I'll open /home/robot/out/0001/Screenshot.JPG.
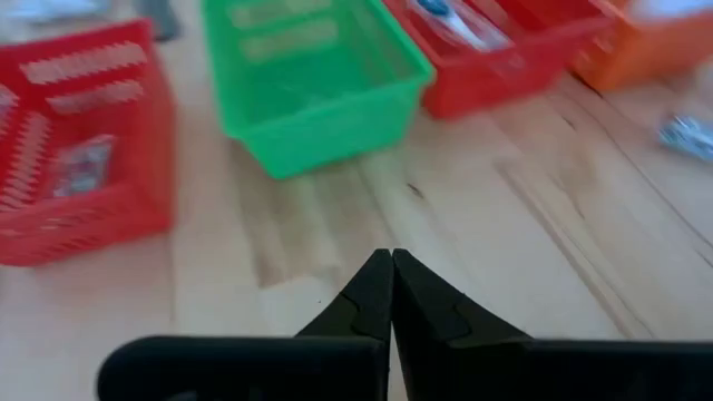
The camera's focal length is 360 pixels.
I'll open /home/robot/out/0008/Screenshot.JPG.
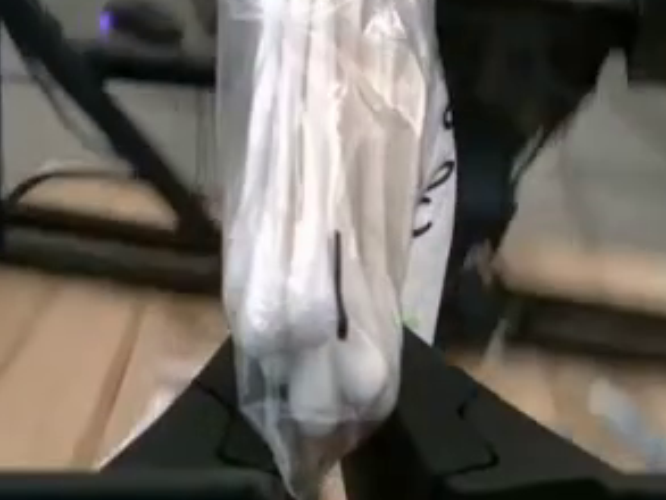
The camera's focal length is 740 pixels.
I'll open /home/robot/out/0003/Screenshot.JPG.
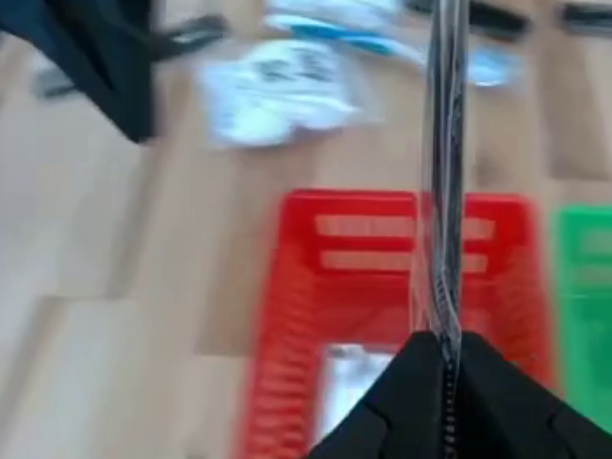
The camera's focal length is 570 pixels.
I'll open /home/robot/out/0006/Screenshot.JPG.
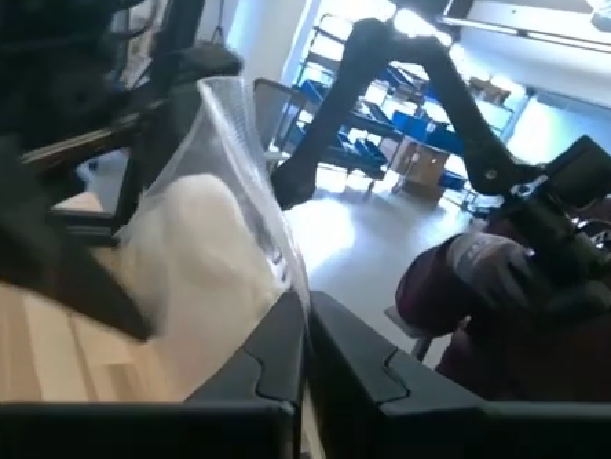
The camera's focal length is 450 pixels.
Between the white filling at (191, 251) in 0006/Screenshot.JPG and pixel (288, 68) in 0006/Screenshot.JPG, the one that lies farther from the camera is pixel (288, 68) in 0006/Screenshot.JPG.
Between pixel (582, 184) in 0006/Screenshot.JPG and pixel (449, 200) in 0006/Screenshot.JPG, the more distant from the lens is pixel (449, 200) in 0006/Screenshot.JPG.
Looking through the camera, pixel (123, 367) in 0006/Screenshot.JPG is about 421 millimetres away.
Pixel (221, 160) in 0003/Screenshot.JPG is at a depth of 344 millimetres.
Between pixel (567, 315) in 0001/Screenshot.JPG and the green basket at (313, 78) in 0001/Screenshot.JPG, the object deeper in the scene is the green basket at (313, 78) in 0001/Screenshot.JPG.
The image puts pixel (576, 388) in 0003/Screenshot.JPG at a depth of 192 millimetres.
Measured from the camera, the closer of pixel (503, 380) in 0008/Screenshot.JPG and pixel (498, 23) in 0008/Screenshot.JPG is pixel (498, 23) in 0008/Screenshot.JPG.
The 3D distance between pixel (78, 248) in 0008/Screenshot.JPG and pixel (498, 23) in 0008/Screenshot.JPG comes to 441 millimetres.
